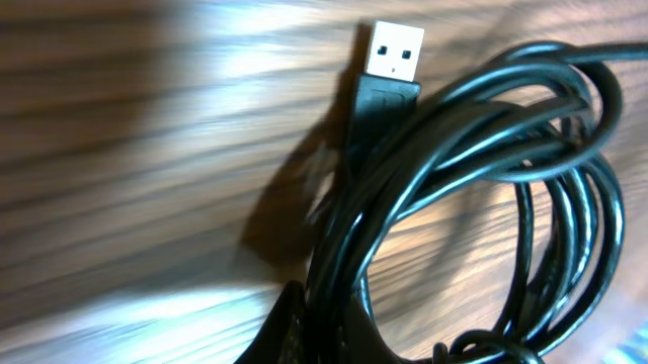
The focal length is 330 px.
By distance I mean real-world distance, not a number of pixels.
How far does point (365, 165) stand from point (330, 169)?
0.010 m

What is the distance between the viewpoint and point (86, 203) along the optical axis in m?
0.066

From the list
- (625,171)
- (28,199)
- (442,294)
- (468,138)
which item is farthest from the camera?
(625,171)

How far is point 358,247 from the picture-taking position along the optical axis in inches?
3.14

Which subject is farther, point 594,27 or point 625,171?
point 625,171

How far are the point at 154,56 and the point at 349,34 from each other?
1.76 inches

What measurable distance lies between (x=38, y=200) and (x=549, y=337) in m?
0.174

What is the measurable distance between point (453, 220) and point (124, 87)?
0.411 feet

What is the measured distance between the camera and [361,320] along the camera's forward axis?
6.9 centimetres

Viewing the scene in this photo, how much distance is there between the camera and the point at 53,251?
6.7cm

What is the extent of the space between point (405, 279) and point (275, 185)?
0.080 metres

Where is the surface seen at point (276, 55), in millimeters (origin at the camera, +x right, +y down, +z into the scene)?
(-11, -29, 74)

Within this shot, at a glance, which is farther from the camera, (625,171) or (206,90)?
(625,171)

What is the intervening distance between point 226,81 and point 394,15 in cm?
4.7

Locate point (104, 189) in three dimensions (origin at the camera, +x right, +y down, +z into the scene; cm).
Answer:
(-4.5, 0.1, 6.7)

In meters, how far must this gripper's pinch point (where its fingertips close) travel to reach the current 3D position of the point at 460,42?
0.088

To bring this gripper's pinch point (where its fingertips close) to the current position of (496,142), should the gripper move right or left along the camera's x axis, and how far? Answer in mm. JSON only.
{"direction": "right", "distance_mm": 45}

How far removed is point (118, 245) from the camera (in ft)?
0.239

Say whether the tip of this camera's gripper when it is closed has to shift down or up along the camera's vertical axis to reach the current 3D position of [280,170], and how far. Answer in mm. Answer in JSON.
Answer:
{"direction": "up", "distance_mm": 37}

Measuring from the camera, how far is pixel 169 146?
0.070 meters

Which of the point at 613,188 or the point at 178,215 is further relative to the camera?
the point at 613,188

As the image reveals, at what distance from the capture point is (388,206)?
0.258 feet

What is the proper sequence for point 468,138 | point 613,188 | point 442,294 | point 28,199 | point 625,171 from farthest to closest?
point 625,171, point 442,294, point 613,188, point 468,138, point 28,199

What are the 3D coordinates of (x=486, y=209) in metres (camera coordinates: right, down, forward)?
(0.074, 0.012, 0.150)

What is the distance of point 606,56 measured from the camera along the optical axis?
0.102 m

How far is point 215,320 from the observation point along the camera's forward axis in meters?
0.095

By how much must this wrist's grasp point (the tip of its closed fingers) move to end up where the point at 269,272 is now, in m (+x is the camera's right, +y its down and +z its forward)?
(-0.016, -0.007, 0.003)
